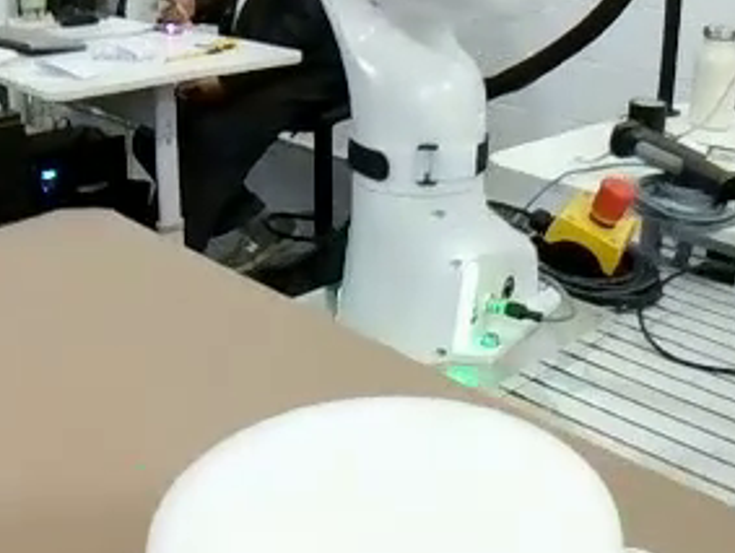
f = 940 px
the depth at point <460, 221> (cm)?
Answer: Maybe 75 cm.
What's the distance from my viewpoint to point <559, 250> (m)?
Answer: Looks like 0.96 m.
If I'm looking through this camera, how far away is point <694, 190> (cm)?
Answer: About 103 cm.
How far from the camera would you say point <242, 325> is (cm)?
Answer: Point <242, 325> sits about 57 cm away.
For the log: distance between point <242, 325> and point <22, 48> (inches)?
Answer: Close to 67 in.
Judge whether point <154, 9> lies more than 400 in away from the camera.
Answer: No
